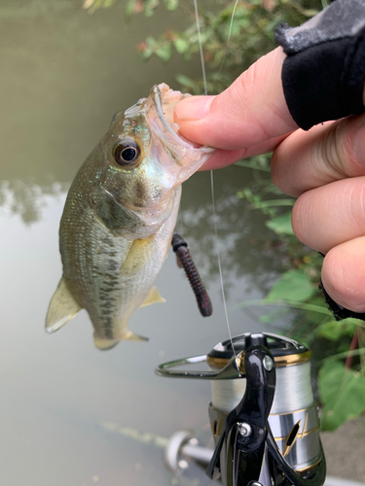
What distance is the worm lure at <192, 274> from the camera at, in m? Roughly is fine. 0.18 meters.
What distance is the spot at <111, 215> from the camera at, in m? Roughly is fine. 0.17 meters.
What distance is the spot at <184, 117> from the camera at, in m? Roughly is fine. 0.14 meters.
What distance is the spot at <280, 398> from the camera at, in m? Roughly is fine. 0.17 meters.
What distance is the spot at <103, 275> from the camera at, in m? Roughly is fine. 0.19 meters.
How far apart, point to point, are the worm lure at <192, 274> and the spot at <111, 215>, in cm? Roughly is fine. 5 centimeters.
